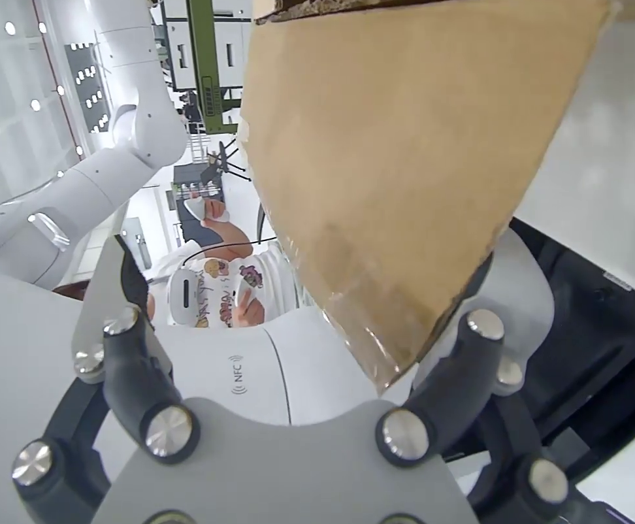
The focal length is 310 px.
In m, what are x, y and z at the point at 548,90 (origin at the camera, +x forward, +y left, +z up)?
(0.062, -0.049, 0.036)

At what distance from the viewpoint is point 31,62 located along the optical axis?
459.7 cm

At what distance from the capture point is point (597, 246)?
8.18 inches

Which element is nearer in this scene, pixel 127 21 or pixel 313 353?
pixel 313 353

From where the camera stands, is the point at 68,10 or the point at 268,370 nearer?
the point at 268,370

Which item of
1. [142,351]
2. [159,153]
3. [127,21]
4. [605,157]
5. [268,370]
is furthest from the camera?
[159,153]

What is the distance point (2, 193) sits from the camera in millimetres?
4133

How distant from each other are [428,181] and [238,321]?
0.786 meters

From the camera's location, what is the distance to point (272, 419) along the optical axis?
0.877 feet

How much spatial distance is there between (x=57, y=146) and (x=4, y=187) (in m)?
1.612

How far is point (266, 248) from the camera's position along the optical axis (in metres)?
0.950

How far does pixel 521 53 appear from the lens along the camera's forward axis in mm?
64

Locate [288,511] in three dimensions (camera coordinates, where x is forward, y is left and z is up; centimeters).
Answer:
(5.2, 0.5, -3.9)

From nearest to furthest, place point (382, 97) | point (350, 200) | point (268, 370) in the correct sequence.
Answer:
point (382, 97) < point (350, 200) < point (268, 370)

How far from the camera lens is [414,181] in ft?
0.339

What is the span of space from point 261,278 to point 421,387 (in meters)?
0.831

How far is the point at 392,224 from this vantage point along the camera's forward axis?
115mm

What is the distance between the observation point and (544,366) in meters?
0.548

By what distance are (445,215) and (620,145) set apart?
7.06 inches

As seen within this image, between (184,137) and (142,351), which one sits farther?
(184,137)

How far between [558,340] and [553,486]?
0.605 meters

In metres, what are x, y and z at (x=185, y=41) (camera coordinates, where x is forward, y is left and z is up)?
(1.384, 0.675, 1.112)

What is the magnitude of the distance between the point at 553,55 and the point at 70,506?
0.426ft
